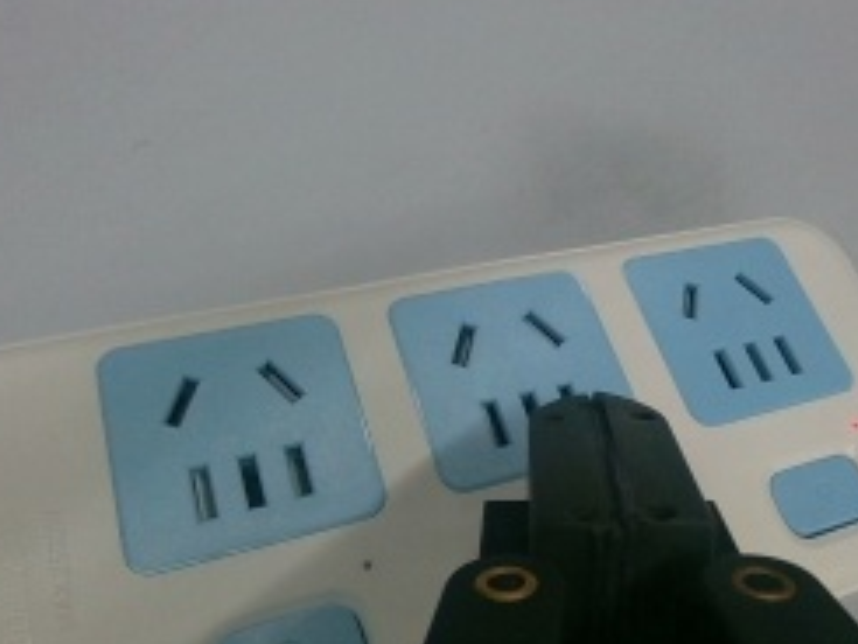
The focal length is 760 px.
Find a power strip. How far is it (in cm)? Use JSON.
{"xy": [152, 509], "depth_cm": 10.0}
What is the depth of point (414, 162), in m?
0.177
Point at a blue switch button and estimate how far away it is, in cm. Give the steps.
Pixel: (824, 491)
Edges: (812, 464), (834, 530)
Size in the image = √((834 - 812)² + (530 - 464)²) = 70 px
Actual size ≈ 1.1 cm
Distance from the camera = focal length · actual size / size in the image = 760 · 1.1 / 70 = 11.9 cm
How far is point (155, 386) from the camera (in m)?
0.107
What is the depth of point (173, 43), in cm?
17.8
